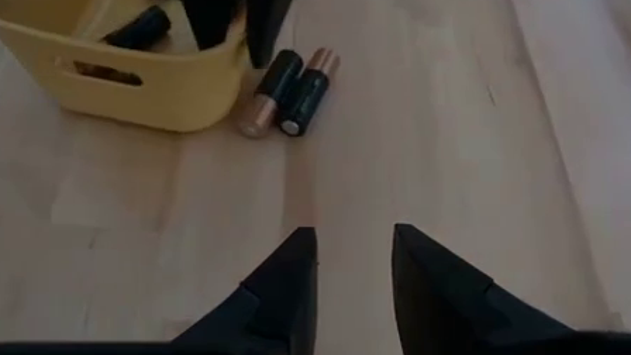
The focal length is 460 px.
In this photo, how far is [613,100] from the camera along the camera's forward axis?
0.26 meters

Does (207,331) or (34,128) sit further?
(34,128)

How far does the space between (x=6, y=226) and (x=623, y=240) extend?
0.26 m

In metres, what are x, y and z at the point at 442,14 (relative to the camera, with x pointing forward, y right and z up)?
(0.271, 0.075, 0.096)

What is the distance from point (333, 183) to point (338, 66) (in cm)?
6.9

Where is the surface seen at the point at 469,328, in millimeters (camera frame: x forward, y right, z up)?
(63, 21, -20)

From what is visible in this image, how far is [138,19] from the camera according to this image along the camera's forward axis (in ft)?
0.73

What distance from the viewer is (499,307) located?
0.07 metres

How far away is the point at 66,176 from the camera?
185 millimetres

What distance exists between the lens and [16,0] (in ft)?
0.59

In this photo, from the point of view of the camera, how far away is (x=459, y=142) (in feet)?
0.74

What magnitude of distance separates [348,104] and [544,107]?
0.351 feet

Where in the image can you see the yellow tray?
(100, 38)

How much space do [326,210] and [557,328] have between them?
0.448 ft

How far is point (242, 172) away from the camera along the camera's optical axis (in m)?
0.20

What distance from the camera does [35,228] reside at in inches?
6.82

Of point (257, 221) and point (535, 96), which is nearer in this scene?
point (257, 221)

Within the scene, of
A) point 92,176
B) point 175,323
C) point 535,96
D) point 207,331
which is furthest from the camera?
point 535,96
